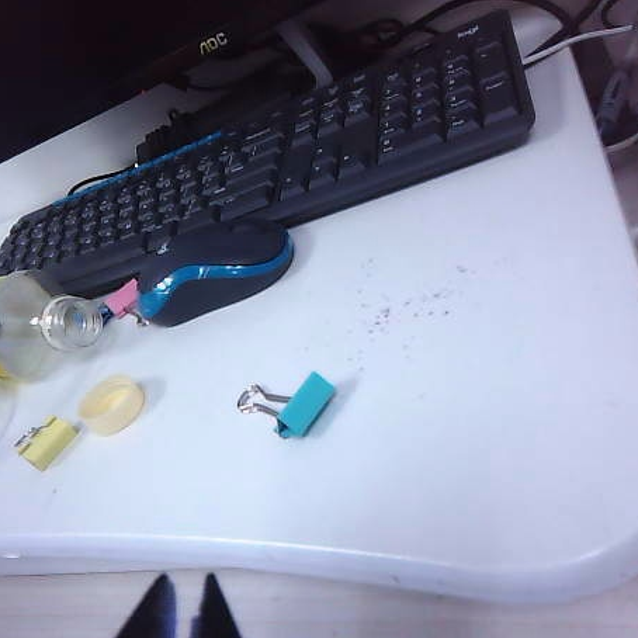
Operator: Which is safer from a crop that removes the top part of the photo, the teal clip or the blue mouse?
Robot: The teal clip.
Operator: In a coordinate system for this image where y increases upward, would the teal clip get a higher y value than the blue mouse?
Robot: No.
